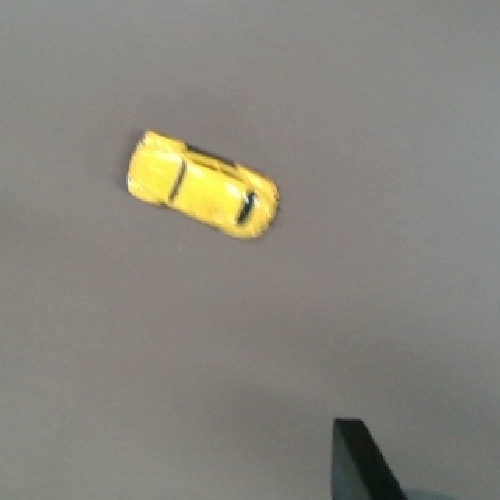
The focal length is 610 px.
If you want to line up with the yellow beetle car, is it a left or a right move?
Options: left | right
right
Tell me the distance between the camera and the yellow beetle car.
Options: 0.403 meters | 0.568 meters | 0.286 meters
0.403 meters
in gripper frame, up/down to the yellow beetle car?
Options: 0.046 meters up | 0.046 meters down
0.046 meters up
